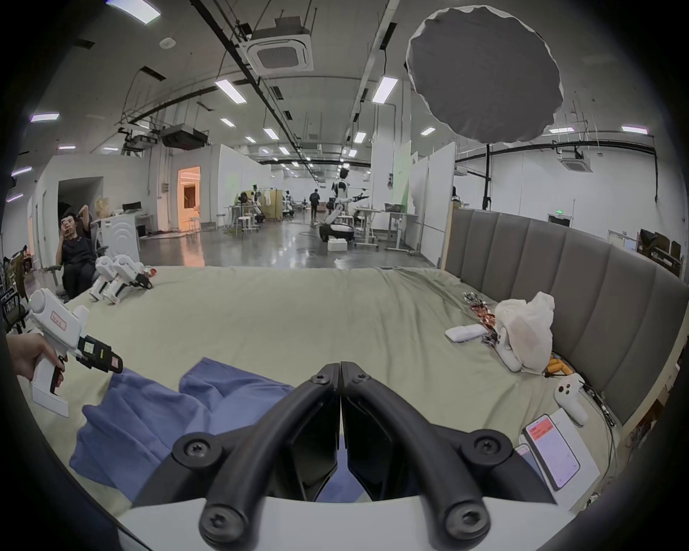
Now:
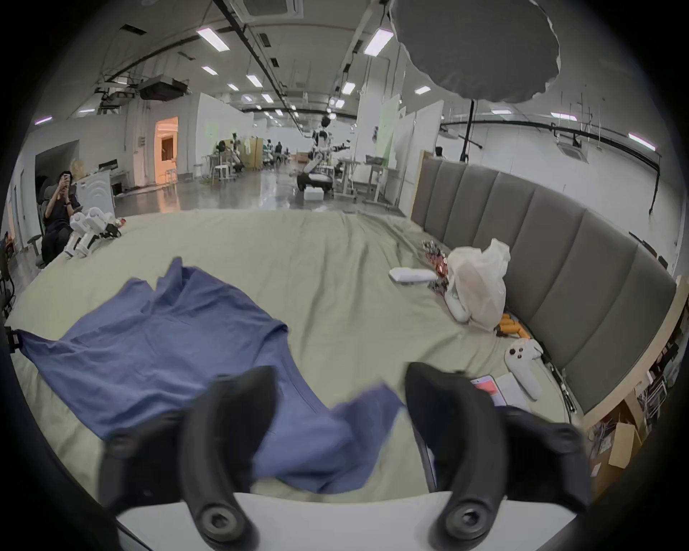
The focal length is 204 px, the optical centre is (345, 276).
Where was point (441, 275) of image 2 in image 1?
[489, 327]
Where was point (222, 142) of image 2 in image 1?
[243, 194]
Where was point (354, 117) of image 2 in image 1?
[368, 165]
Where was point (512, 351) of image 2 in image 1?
[561, 388]
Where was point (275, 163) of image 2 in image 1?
[294, 213]
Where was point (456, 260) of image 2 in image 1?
[507, 316]
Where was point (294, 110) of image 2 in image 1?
[309, 161]
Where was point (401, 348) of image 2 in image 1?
[474, 405]
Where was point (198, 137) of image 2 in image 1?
[220, 187]
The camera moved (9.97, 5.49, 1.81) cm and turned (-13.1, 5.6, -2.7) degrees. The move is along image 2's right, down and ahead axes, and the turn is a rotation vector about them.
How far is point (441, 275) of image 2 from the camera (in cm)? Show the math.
Match in image 1: (489, 327)
Lens distortion: too large to triangulate
Estimated depth ~ 55.8 cm
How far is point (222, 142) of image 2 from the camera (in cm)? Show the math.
Match in image 1: (243, 194)
Lens distortion: too large to triangulate
Estimated depth ~ 424.5 cm
